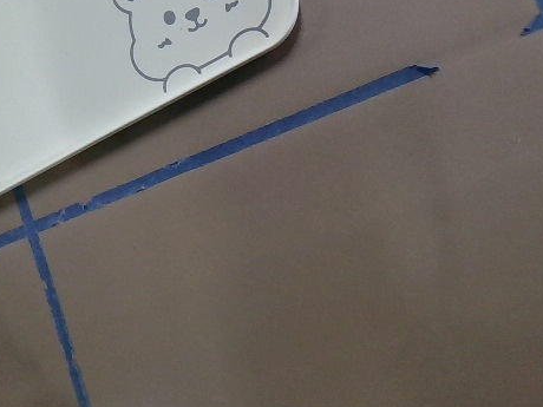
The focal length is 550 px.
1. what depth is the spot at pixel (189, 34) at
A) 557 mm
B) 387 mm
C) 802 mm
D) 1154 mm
B
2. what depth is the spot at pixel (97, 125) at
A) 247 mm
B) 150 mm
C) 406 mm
C
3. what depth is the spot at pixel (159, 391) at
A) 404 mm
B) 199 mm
A
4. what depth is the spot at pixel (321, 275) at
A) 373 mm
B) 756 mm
A
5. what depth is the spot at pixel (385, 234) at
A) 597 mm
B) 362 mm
B
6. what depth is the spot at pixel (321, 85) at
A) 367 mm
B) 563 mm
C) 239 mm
A
